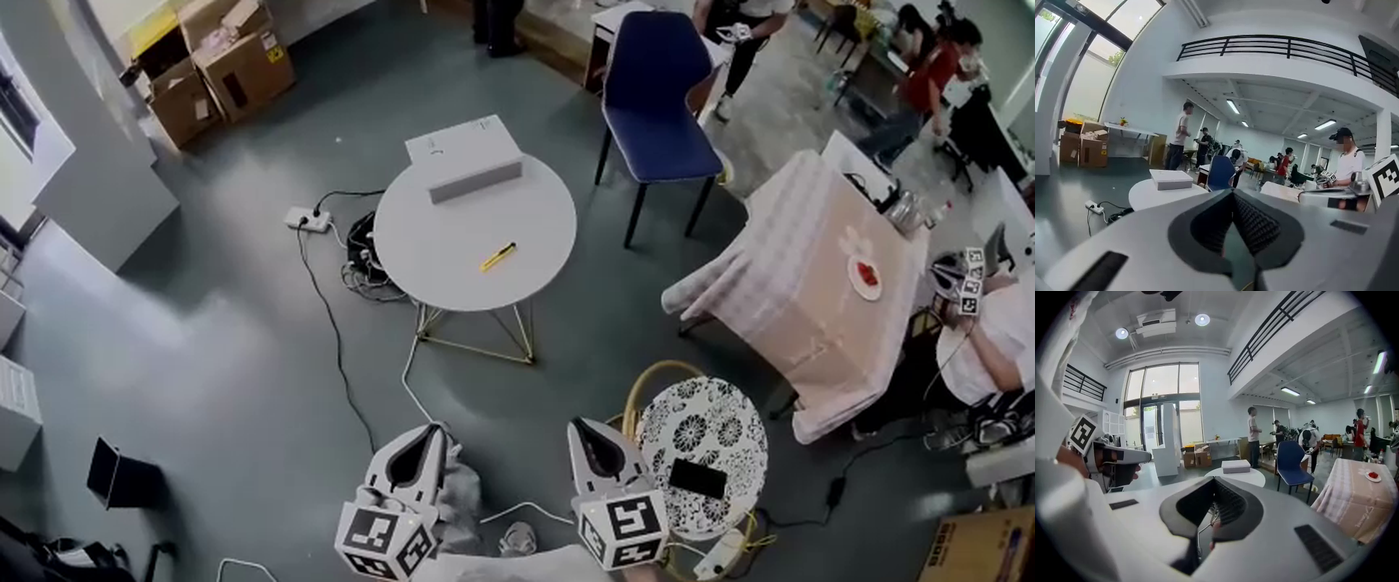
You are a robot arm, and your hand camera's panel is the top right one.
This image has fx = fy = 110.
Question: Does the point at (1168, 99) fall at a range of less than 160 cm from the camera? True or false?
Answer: false

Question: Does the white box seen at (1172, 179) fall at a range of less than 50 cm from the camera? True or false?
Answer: false

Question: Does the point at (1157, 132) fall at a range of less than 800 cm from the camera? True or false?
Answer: true

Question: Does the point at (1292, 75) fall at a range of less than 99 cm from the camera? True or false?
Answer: false

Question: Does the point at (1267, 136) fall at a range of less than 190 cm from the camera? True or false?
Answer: false

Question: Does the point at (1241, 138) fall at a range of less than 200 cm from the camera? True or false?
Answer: false

